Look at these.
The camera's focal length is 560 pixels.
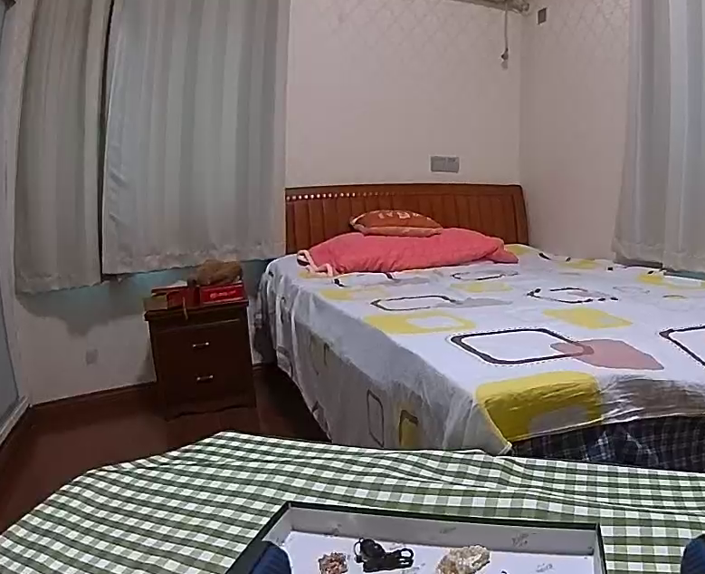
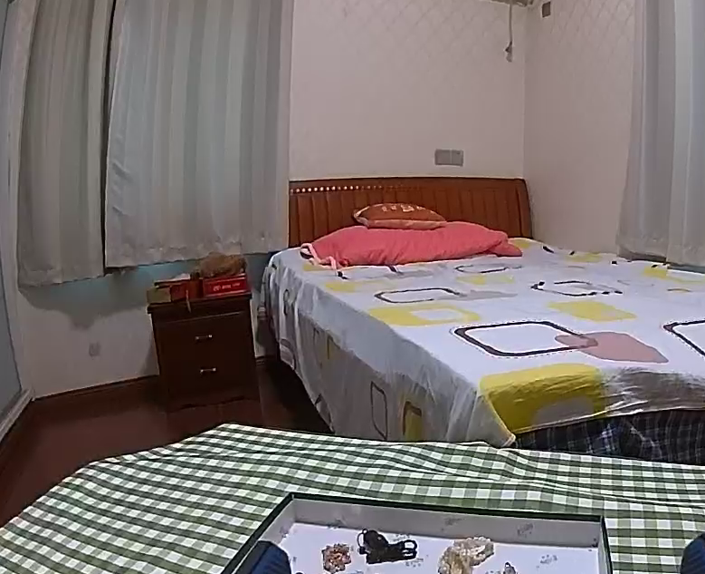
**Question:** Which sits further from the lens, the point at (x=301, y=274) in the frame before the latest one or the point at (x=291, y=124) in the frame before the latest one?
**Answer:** The point at (x=291, y=124) in the frame before the latest one.

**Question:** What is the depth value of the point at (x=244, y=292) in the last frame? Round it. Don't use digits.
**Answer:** Two hundred forty centimetres.

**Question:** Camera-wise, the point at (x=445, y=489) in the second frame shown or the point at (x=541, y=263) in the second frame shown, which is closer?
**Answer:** The point at (x=445, y=489) in the second frame shown.

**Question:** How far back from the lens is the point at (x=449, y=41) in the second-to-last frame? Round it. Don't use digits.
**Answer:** Two hundred ninety-five centimetres.

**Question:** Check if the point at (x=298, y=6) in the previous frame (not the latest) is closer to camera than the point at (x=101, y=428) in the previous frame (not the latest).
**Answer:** No.

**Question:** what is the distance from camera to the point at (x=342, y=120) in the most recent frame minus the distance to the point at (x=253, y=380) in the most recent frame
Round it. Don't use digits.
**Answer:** Thirty-eight centimetres.

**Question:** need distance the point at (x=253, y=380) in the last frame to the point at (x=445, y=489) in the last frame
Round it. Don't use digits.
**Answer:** One hundred ninety-five centimetres.

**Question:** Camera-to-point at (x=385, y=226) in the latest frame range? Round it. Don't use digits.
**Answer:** Two hundred fifty-five centimetres.

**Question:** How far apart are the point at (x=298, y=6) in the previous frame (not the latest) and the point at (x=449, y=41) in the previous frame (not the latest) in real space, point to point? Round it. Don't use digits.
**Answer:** Eighty-seven centimetres.

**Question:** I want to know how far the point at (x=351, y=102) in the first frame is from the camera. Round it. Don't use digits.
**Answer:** Two hundred eighty-six centimetres.

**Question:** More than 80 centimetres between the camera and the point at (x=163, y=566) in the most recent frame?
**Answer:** No.

